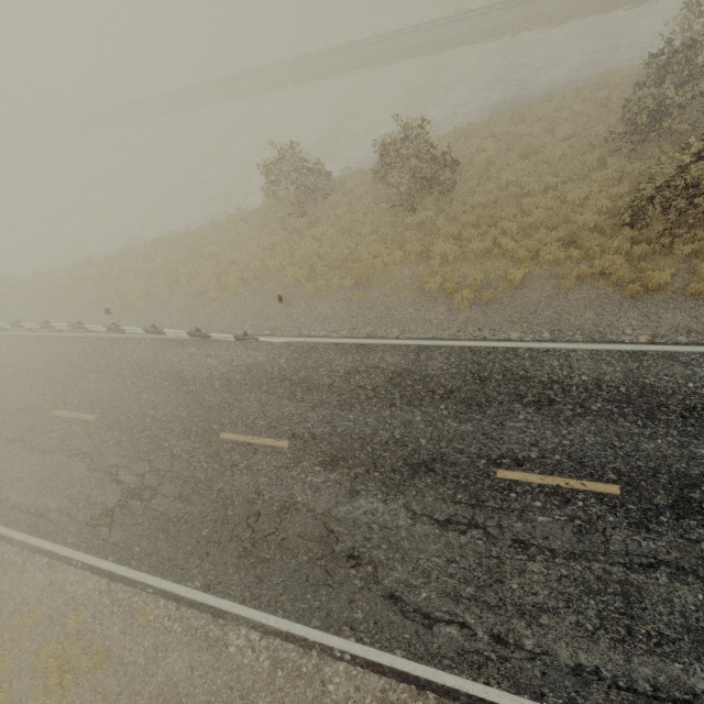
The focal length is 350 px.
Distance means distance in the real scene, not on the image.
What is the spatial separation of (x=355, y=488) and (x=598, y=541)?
482 centimetres

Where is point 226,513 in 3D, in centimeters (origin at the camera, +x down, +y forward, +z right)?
(401, 876, -313)

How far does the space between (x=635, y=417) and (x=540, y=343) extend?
2651mm

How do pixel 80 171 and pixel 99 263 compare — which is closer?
pixel 99 263

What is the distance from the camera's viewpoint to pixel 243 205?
1995cm

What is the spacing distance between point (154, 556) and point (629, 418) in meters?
11.5

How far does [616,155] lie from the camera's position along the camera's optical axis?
13.3 meters

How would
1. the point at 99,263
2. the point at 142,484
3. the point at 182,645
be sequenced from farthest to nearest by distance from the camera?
the point at 99,263, the point at 142,484, the point at 182,645

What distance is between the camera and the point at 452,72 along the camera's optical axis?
23828 mm

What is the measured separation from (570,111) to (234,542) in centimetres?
2152

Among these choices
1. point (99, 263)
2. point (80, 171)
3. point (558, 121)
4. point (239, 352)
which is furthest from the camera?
point (80, 171)

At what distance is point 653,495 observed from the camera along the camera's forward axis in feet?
22.1

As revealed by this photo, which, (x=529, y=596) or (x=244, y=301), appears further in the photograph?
(x=244, y=301)

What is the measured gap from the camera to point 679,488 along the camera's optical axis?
6688mm

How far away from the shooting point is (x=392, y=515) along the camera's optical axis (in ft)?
25.3

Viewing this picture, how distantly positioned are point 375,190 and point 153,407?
1269cm

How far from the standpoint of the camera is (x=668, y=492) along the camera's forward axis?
6699 millimetres

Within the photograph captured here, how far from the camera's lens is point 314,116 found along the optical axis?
85.3ft

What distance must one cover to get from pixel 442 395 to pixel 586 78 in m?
19.0

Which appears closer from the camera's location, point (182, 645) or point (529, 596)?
point (529, 596)

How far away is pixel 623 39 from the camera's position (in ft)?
65.8

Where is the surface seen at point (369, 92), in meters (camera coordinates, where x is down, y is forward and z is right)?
(-19.00, 25.81, 1.25)

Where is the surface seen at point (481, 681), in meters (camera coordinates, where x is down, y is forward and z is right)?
(5.55, 5.93, 2.18)
